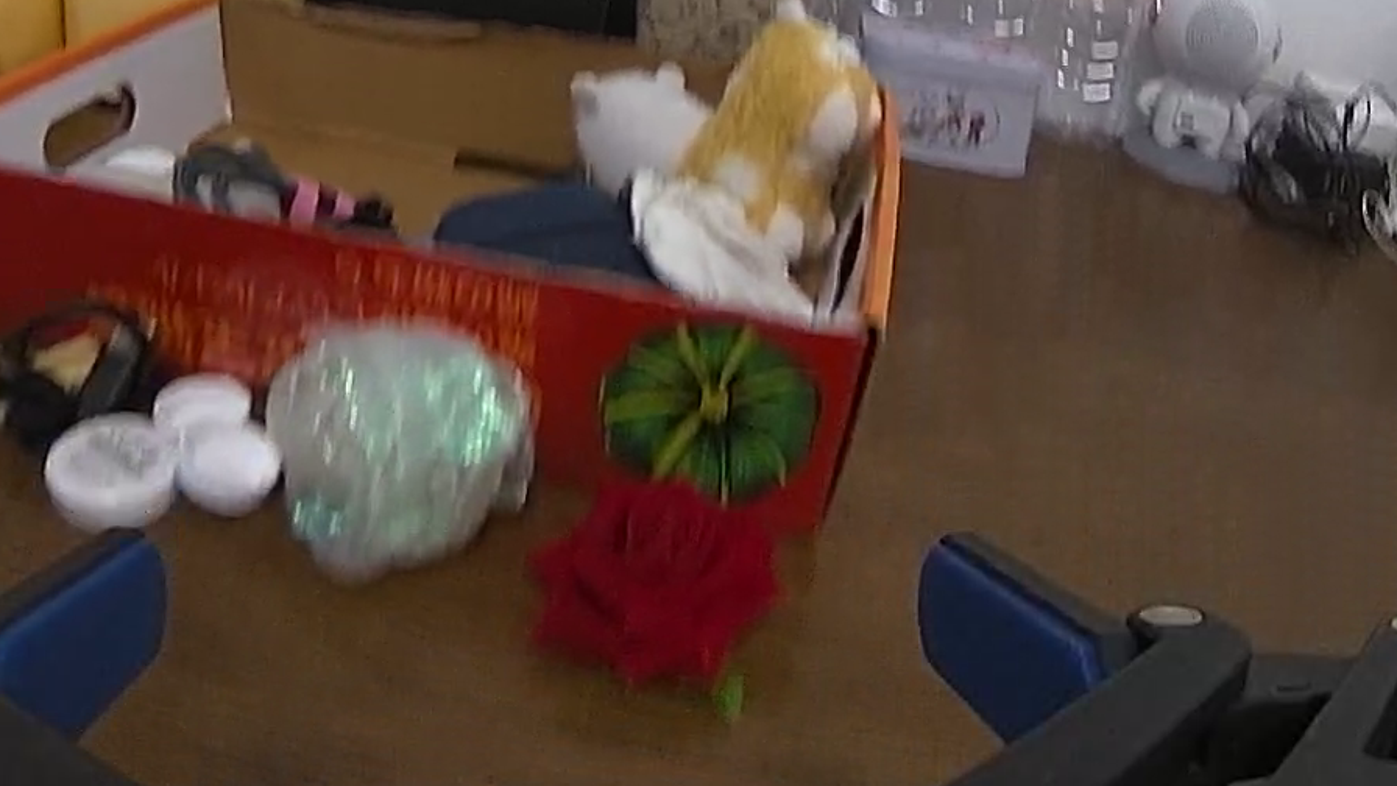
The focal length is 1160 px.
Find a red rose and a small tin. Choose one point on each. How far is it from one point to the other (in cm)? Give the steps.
Red rose: at (655, 585), depth ≈ 26.4 cm
Small tin: at (959, 109), depth ≈ 60.7 cm
Difference across the image ≈ 25.7 cm
Depth difference = 60.7 − 26.4 = 34.3 cm
Straight-line distance = √(difference across the image² + depth difference²) = √(25.7² + 34.3²) = 42.9 cm
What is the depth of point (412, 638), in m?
0.278
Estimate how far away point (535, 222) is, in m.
0.398
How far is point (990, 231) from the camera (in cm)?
54.1
